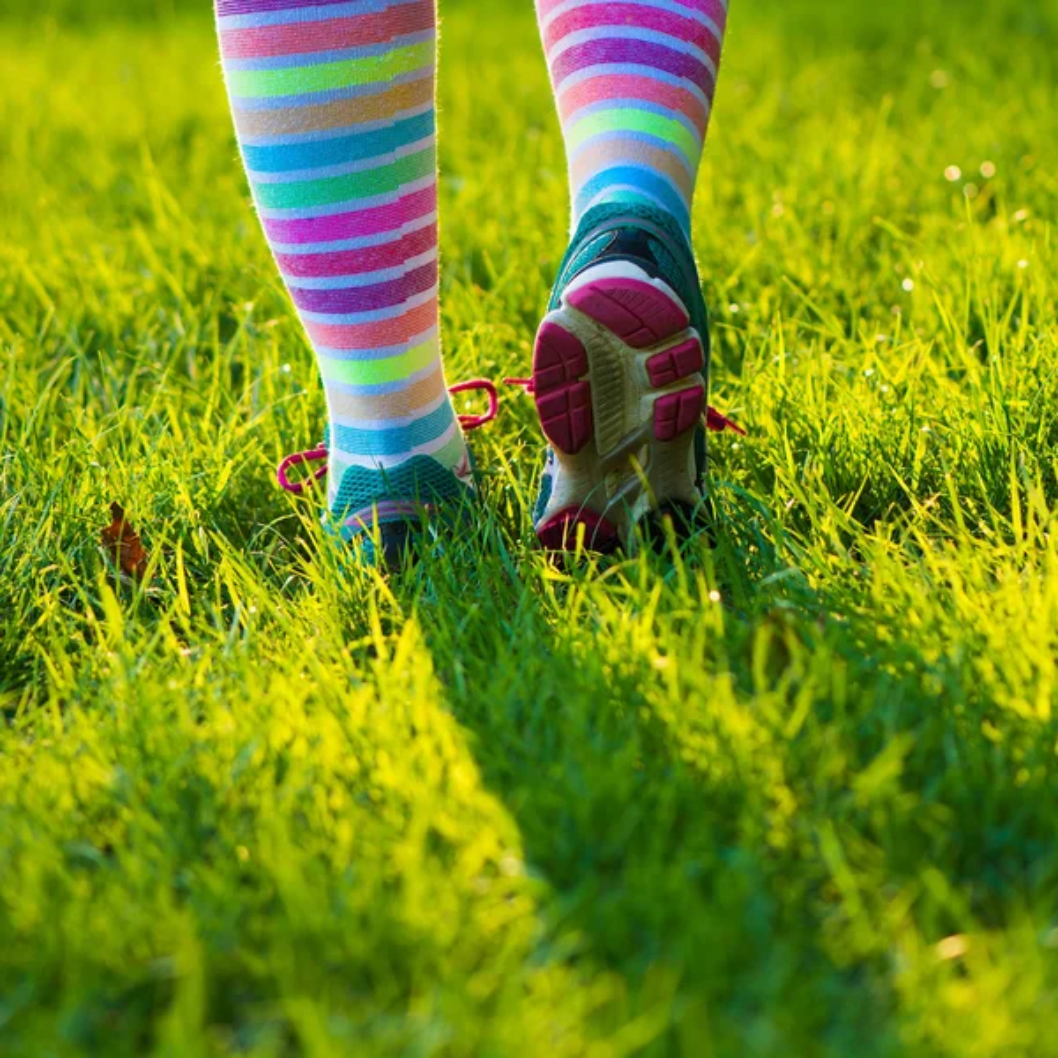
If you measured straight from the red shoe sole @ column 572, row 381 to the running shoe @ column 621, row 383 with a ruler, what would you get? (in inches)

~1.0 inches

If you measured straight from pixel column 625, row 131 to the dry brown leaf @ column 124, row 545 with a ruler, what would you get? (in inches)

~14.9 inches

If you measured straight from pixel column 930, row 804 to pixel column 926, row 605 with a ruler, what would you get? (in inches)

~5.6 inches

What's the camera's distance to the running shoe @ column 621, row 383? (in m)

~1.178 meters

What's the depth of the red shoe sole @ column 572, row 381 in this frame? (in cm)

~117.5 centimeters

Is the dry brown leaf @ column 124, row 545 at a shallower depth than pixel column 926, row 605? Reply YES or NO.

NO

